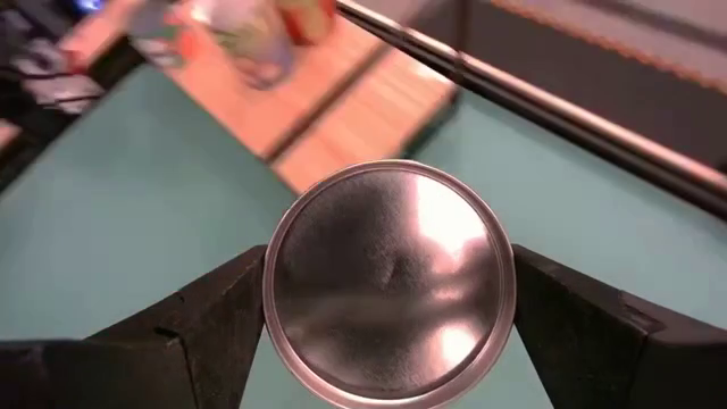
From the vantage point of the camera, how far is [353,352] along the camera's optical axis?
0.305 ft

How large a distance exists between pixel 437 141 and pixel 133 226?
0.394 meters

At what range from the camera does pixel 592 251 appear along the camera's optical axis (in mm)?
343

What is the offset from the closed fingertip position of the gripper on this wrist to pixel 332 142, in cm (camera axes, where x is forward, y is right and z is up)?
(28.7, -4.1, 8.3)

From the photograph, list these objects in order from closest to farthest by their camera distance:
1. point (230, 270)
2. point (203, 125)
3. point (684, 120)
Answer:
point (230, 270), point (684, 120), point (203, 125)

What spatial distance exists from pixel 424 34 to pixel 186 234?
15.16 inches

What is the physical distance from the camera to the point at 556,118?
38.1 centimetres

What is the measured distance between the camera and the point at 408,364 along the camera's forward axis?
0.092 meters

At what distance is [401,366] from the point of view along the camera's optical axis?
92 mm

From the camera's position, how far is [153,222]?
1.516 feet

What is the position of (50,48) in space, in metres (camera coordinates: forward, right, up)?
(0.514, -0.439, 0.218)

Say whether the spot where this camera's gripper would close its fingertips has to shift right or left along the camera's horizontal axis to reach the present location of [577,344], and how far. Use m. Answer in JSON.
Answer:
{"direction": "right", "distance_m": 0.033}

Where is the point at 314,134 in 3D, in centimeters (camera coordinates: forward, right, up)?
(40.5, -5.1, 7.5)

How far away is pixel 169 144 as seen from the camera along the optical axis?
0.499 m

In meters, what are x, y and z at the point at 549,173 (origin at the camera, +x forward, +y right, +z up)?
(0.376, 0.194, 0.030)

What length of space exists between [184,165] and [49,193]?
21.6 centimetres

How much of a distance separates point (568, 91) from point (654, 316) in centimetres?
39.8

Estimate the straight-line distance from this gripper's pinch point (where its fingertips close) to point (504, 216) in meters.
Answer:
0.296

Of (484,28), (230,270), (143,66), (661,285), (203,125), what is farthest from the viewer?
(143,66)

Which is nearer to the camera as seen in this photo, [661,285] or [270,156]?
[661,285]

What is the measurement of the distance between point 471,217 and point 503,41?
41.1 cm

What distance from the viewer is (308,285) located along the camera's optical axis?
0.097m

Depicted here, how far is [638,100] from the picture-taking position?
0.375m

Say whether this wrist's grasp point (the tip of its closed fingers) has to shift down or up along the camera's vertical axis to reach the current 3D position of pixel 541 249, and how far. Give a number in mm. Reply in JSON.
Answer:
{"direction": "down", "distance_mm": 27}

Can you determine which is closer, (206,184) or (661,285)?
(661,285)

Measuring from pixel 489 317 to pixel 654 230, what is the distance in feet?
1.119

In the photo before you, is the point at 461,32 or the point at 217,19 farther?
the point at 461,32
